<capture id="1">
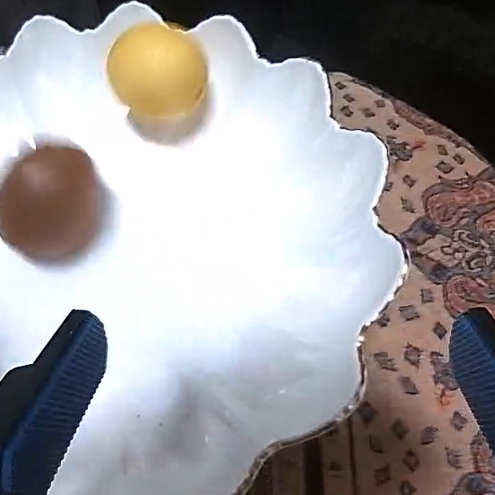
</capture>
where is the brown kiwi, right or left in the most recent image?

Left.

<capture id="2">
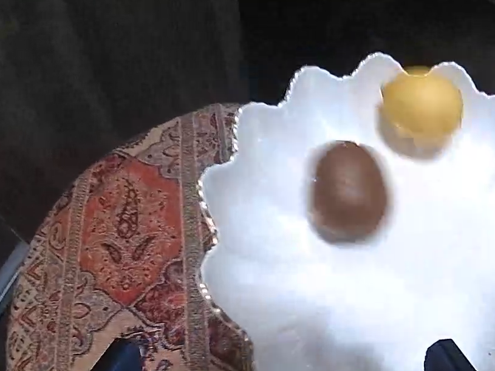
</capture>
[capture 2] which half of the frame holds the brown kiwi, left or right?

Right.

